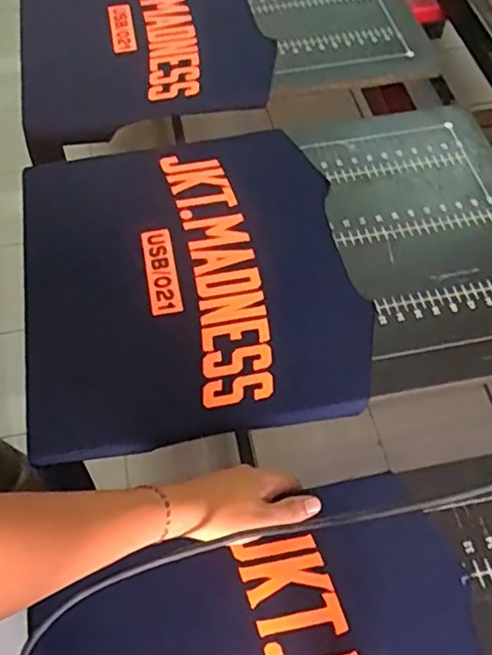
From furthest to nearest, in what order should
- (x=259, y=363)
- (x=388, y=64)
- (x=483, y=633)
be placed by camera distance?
(x=388, y=64), (x=259, y=363), (x=483, y=633)

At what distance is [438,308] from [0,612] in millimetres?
510

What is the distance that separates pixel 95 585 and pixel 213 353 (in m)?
0.26

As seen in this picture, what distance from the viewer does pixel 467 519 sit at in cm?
54.9

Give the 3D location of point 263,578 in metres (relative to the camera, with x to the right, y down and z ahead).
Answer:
(0.015, 0.217, 0.527)

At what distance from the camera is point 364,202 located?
2.489 feet

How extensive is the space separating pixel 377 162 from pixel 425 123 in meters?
0.10

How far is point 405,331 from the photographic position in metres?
0.66

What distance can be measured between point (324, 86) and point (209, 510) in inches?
25.77

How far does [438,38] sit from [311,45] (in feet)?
0.77

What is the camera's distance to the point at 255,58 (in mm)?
911

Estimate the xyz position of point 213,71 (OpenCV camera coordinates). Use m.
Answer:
(-0.048, -0.376, 0.902)

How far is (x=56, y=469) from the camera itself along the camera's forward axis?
1.959 feet

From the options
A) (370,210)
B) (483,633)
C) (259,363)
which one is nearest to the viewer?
(483,633)

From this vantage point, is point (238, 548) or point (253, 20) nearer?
point (238, 548)

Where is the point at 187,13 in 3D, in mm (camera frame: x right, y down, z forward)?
(-94, -503, 982)

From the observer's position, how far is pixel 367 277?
0.69m

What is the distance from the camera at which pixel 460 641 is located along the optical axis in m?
0.50

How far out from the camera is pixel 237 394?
2.034 feet

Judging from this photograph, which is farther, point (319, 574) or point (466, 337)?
point (466, 337)

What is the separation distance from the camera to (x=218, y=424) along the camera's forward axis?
0.61 meters

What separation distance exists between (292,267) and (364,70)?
390 millimetres

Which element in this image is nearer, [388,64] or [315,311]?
[315,311]
